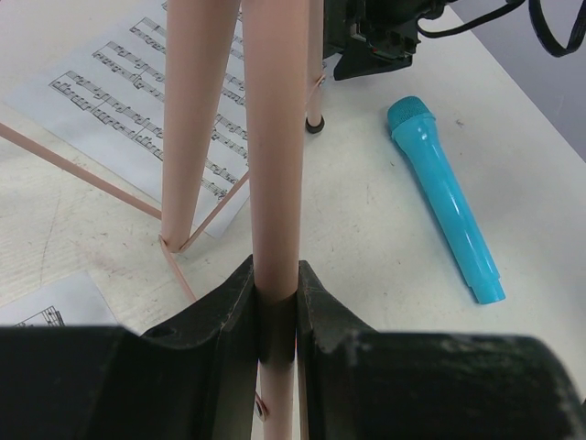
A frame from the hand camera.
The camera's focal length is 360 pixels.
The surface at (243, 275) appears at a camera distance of 119 mm.
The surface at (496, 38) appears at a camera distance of 586 mm.
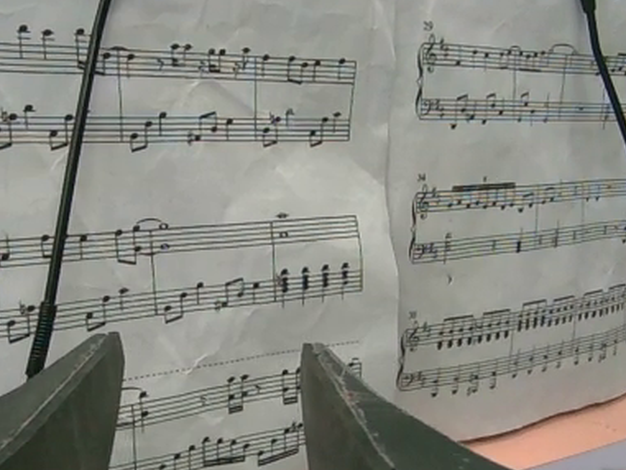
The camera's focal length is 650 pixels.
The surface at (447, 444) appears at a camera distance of 89 mm.
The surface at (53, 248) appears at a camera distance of 178 mm.
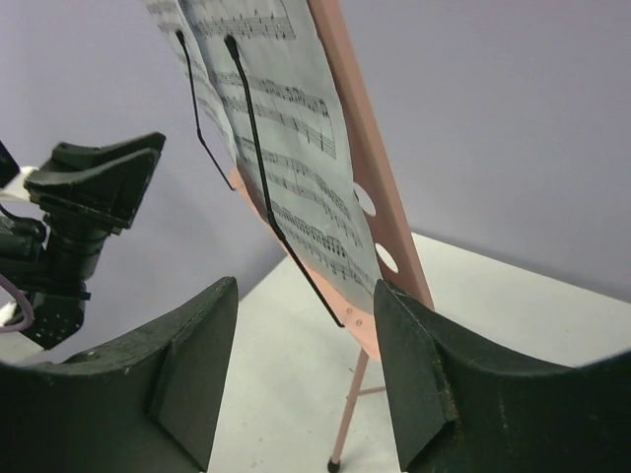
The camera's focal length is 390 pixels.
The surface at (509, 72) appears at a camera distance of 526 mm.
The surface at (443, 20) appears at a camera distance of 541 mm.
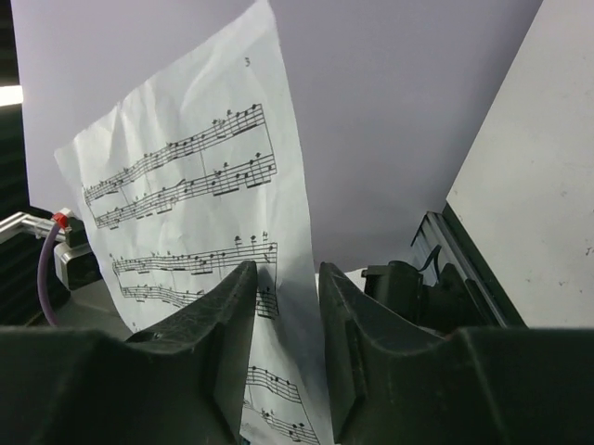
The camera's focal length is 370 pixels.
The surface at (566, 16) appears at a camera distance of 504 mm.
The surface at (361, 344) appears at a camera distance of 65 mm.
